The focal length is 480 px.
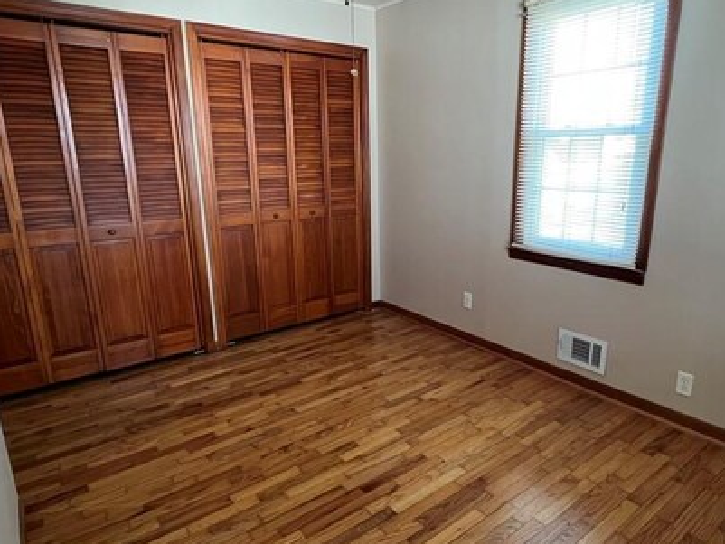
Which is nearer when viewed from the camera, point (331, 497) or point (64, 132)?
point (331, 497)

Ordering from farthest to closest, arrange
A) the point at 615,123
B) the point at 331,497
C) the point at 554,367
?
the point at 554,367, the point at 615,123, the point at 331,497

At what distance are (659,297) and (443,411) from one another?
1.28 meters

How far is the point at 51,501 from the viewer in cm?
209

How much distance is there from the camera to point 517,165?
2965 mm

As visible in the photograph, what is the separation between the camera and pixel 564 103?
265cm

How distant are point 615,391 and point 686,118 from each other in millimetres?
1484

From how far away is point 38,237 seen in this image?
2898 mm

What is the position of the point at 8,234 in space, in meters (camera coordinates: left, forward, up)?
(1.96, 2.80, 0.21)

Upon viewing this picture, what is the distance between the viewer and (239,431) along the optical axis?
2.54m

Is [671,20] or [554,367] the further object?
[554,367]

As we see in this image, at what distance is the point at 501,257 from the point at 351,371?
1.27 meters

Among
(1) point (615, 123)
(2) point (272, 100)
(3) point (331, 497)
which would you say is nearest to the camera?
(3) point (331, 497)

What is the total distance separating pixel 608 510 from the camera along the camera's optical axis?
1.87 metres

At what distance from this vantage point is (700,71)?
2.11 meters

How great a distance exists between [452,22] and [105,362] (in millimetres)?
3234

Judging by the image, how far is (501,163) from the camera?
121 inches

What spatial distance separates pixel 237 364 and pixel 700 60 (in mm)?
3131

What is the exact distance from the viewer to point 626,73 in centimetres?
237

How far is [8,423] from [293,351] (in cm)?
167

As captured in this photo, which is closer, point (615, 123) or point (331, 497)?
point (331, 497)

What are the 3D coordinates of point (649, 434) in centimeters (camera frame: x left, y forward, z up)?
(-147, 235, -83)

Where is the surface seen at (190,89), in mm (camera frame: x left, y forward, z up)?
(1099, 3208, 1178)
